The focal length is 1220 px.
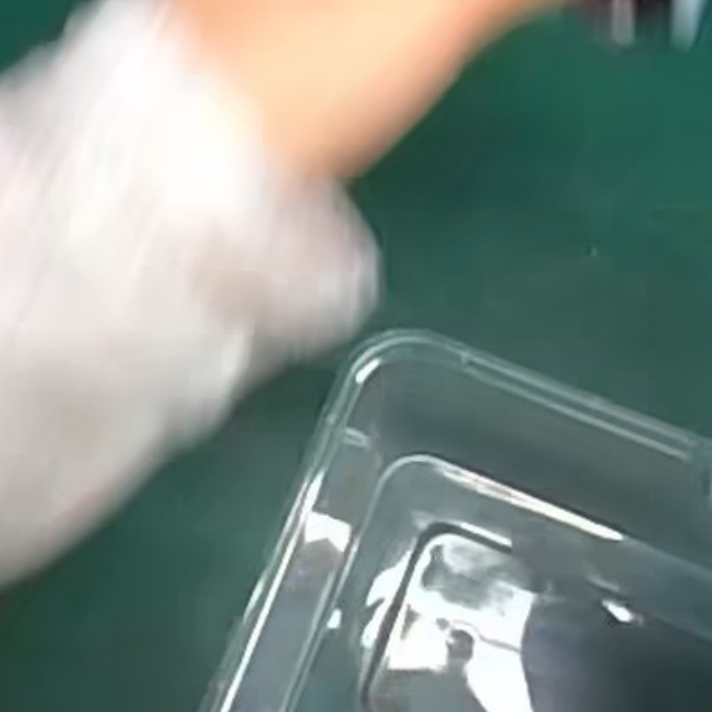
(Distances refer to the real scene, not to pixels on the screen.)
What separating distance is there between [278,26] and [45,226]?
4.5 cm

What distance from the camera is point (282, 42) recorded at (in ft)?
0.574

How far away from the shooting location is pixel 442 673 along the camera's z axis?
0.310 meters

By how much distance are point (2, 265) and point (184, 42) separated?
0.042m

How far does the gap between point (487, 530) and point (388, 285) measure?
7.0 centimetres

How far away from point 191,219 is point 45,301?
2.5 cm

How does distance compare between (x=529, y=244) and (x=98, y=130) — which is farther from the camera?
(x=529, y=244)

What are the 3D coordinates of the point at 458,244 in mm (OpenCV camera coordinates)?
(28, -31, 339)

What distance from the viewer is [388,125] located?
183 mm

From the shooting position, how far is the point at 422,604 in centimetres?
31.4

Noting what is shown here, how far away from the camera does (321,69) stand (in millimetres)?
177

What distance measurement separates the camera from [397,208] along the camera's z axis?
33.8 cm

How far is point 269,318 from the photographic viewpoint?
0.229m

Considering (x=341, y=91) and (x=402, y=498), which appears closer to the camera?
(x=341, y=91)

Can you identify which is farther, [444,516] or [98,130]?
[444,516]

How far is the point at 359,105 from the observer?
0.180 metres

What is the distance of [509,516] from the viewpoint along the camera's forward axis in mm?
320

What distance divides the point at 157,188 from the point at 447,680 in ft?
0.582

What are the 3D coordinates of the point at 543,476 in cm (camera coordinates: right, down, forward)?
(4.6, 2.9, 31.3)

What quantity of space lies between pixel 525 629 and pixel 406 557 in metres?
0.034

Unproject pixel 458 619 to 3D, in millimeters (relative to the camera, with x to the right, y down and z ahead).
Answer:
(25, 65, 314)
